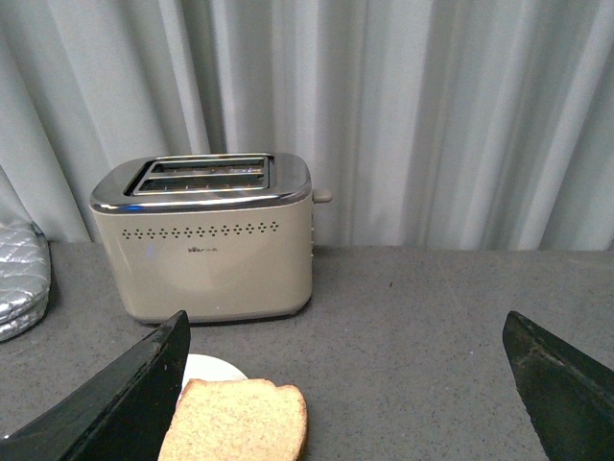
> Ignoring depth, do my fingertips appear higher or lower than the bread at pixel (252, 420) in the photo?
higher
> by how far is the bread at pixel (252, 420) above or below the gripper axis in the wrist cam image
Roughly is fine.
down 256 millimetres
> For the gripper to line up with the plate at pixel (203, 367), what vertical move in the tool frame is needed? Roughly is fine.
down 273 millimetres
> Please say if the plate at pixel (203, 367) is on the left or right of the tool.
left
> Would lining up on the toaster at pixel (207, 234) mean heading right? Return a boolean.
false
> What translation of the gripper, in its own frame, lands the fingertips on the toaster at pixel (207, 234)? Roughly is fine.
left 119 millimetres; down 141 millimetres; forward 289 millimetres
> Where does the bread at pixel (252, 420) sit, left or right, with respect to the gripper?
left
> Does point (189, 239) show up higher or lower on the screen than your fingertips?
higher
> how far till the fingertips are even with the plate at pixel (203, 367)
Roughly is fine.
roughly 220 millimetres
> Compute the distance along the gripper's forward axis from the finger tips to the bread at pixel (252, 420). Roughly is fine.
roughly 144 millimetres
